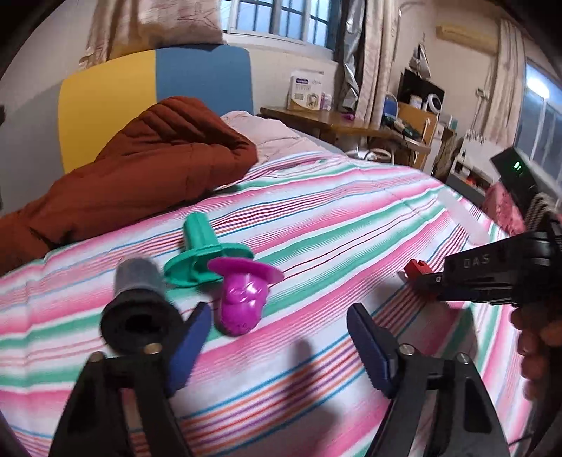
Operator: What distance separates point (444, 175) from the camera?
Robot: roughly 188.9 cm
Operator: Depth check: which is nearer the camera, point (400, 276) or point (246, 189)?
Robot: point (400, 276)
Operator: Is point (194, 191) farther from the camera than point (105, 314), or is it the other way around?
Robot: point (194, 191)
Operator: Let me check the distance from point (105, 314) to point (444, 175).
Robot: roughly 286.4 cm
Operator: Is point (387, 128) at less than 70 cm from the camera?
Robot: no
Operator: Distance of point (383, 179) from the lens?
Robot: roughly 39.8 cm
